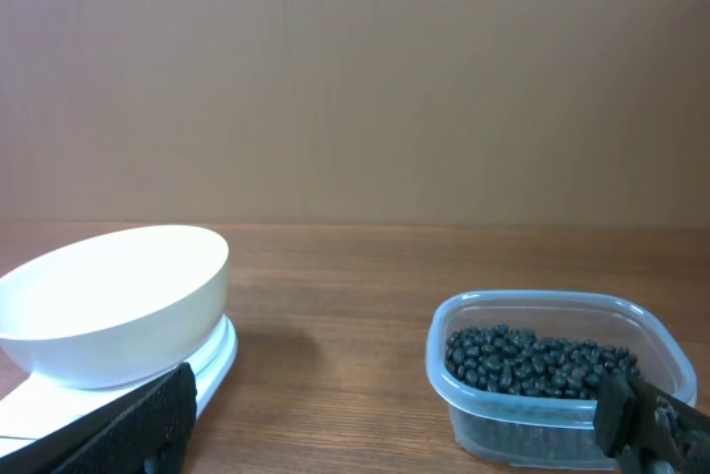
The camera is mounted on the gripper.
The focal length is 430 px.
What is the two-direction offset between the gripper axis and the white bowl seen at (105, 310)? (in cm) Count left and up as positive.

(26.4, -14.3)

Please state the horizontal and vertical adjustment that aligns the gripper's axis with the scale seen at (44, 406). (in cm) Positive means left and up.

(26.7, -17.3)

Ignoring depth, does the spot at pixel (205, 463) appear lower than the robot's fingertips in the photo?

yes

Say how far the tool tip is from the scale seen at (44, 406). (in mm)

356

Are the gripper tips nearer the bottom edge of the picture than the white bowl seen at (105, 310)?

yes

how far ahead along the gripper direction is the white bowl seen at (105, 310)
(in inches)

9.4

